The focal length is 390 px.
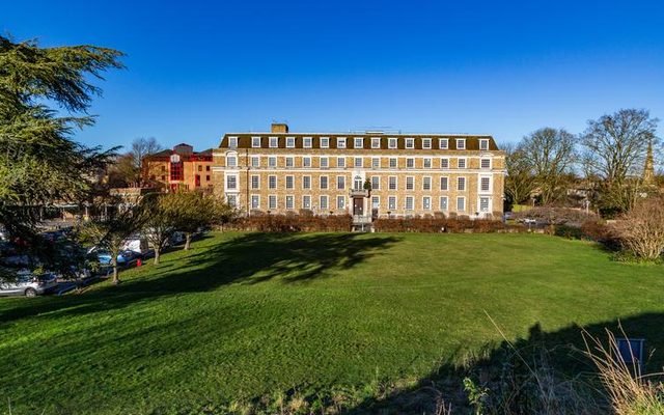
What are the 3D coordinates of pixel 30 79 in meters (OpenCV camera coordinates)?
(-6.71, -2.85, 8.67)

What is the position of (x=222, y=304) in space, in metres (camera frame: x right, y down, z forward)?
(-3.32, 2.94, 11.81)

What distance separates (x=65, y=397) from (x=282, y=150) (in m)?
44.1

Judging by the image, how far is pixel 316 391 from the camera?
6.23m

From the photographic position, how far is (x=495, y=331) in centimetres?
1020

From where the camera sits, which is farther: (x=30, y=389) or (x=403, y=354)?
(x=403, y=354)

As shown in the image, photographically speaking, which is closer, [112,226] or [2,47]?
[2,47]

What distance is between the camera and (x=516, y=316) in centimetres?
1156

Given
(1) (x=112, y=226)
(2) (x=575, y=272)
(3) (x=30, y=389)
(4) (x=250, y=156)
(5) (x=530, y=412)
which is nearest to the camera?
(5) (x=530, y=412)

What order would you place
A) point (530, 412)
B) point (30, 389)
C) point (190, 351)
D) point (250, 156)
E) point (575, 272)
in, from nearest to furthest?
point (530, 412)
point (30, 389)
point (190, 351)
point (575, 272)
point (250, 156)

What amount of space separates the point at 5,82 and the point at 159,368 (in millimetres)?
6651

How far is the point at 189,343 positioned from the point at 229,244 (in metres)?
21.6

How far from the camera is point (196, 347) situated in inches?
329

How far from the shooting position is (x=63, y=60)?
9352 millimetres

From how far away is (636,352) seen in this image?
519cm

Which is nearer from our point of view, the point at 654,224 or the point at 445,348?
the point at 445,348

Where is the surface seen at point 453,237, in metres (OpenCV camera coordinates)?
(10.78, 2.62, 34.44)

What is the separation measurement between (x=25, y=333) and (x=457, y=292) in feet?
42.4

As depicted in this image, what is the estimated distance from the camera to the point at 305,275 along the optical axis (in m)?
18.8

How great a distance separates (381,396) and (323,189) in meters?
44.0

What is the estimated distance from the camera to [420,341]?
30.0 feet

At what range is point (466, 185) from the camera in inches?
1905

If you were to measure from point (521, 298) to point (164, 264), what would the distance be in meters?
18.8
